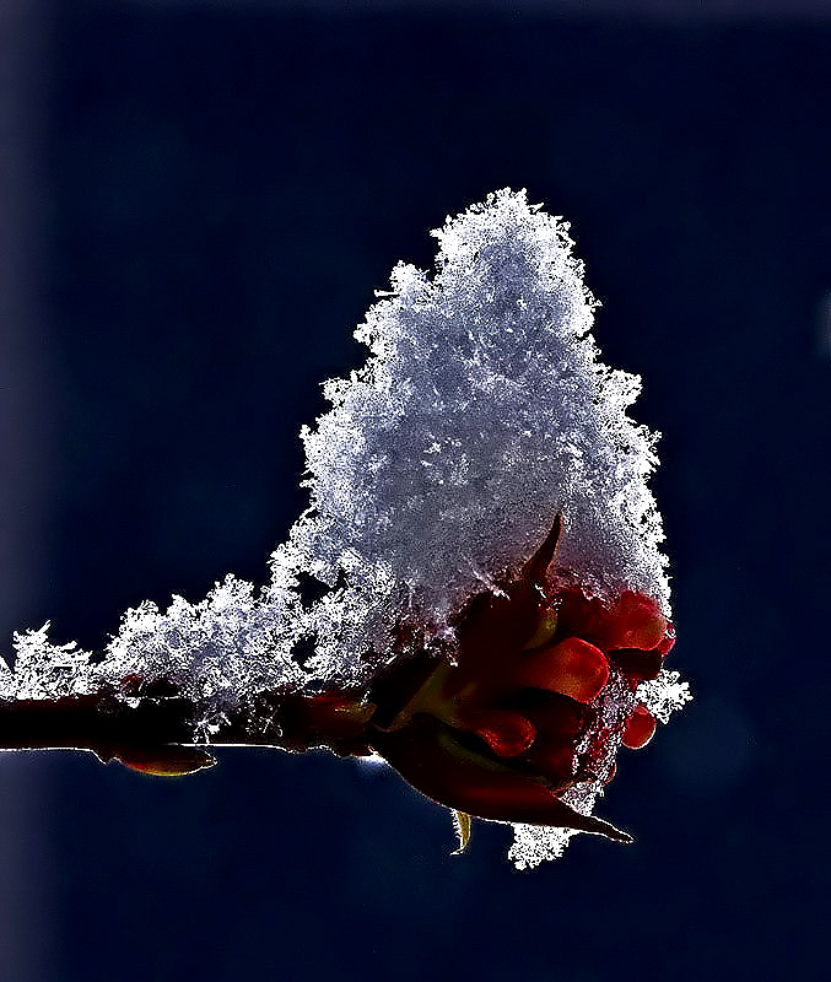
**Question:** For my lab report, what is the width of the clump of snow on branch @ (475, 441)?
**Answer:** 2.2 cm

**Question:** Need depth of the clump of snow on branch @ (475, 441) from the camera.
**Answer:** 9.6 cm

